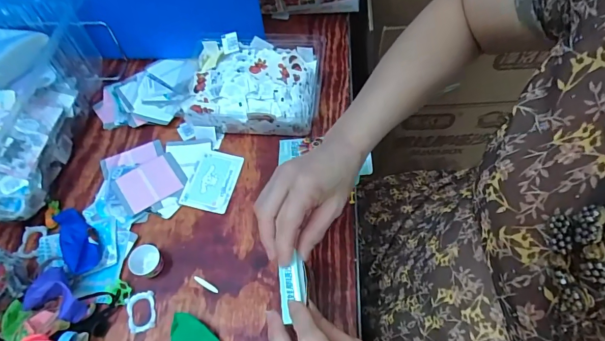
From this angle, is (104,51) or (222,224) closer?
(222,224)

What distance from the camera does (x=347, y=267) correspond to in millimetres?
456

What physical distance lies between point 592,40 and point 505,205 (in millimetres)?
104

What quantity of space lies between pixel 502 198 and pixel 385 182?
318mm

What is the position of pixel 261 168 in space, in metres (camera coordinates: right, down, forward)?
(-0.058, -0.003, 0.537)

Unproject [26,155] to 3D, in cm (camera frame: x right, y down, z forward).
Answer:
(-36.4, -2.0, 49.8)

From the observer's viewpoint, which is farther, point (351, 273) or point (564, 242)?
point (351, 273)

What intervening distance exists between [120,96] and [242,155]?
241mm

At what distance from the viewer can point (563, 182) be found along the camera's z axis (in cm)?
21.1

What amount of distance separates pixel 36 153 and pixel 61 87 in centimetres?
12.7

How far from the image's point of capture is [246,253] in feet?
1.545

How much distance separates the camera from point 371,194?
1.817ft

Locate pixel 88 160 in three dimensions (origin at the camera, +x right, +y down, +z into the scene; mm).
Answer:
(-322, -15, 568)

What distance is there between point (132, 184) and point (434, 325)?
16.28 inches

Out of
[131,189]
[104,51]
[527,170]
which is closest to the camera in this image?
[527,170]

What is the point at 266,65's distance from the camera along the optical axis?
580 mm

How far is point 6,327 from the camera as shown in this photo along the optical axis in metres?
0.420

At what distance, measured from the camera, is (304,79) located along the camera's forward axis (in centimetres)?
56.9

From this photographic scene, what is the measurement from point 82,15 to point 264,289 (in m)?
0.514

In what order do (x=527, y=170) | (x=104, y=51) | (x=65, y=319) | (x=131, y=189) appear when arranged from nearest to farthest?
(x=527, y=170) < (x=65, y=319) < (x=131, y=189) < (x=104, y=51)

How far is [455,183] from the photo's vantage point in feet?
1.719

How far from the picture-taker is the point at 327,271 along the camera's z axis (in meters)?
0.452

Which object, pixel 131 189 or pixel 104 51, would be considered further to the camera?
pixel 104 51
